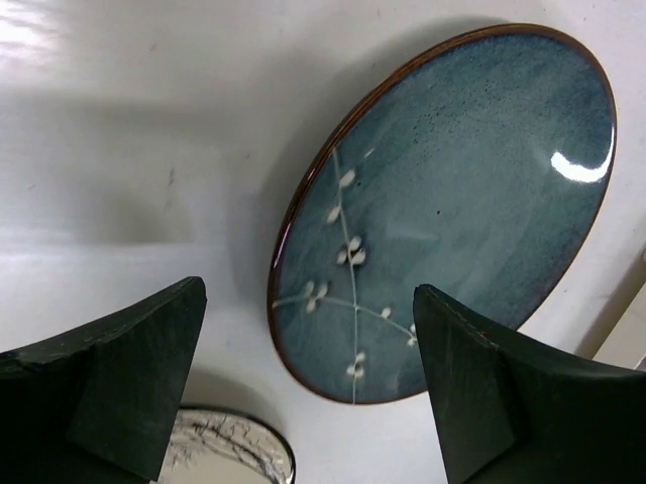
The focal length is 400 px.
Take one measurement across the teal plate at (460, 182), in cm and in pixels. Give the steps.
Actual span ≈ 20.3 cm
Opposite edges: (303, 385), (578, 42)
Span in the image = √((578 − 303)² + (385 − 42)²) = 440 px
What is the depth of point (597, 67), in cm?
18.2
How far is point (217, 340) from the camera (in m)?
0.195
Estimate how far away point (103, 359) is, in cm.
8.4
